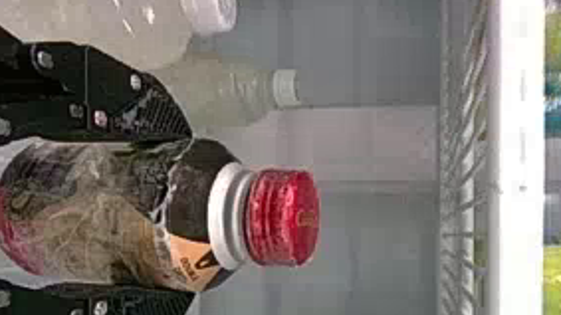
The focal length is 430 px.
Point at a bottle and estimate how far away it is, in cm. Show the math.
Location: (153, 216)
Opposite edges: (155, 145), (155, 286)
Span in the image = 286 - 145 = 141 px
Real span ≈ 5.4 cm
Distance from the camera = focal length · real span / span in the image = 430 · 5.4 / 141 = 16.5 cm
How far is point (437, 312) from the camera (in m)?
0.454
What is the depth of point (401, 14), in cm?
48.5
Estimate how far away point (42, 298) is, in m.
0.114
